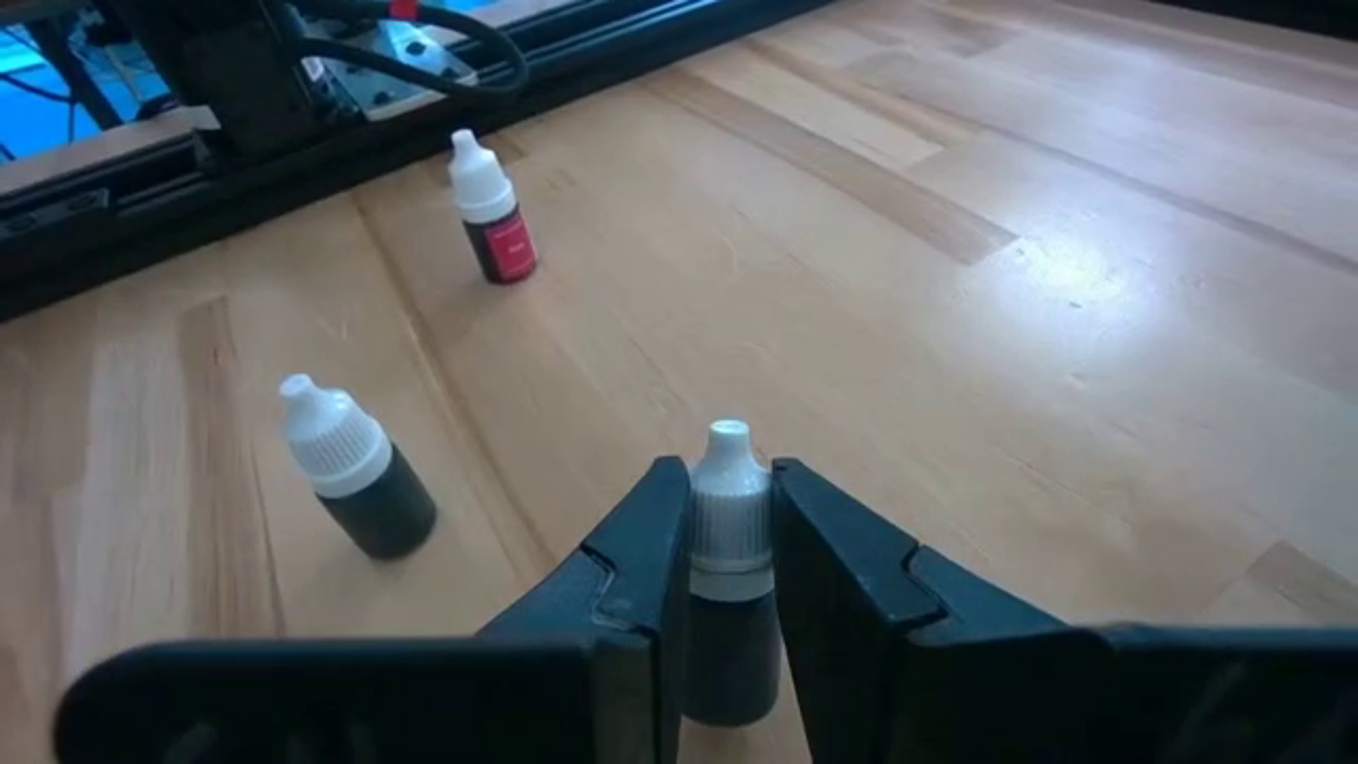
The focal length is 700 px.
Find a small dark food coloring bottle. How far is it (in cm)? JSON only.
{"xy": [351, 463], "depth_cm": 13.9}
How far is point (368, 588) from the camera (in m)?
0.15
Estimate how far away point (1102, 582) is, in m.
0.13
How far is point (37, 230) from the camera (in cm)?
25.0
